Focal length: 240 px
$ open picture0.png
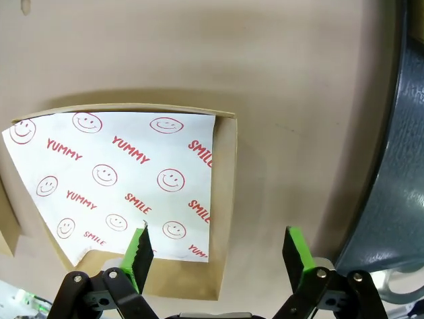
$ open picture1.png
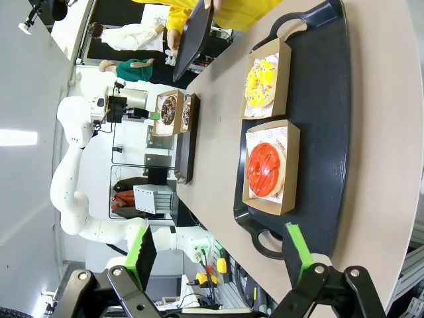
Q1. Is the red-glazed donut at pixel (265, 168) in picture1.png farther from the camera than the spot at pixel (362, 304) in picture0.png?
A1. Yes

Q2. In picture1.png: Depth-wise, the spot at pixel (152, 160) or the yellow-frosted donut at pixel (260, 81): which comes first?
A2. The yellow-frosted donut at pixel (260, 81)

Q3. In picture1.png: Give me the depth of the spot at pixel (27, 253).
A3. About 247.8 cm

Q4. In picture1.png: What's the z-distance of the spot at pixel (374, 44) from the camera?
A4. About 22.6 cm

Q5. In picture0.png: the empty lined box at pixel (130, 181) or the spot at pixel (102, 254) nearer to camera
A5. The empty lined box at pixel (130, 181)

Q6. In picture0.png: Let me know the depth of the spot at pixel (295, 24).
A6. About 11.3 cm

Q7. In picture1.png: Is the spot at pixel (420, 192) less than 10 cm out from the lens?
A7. No

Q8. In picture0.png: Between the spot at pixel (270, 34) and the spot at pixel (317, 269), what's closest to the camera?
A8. The spot at pixel (317, 269)

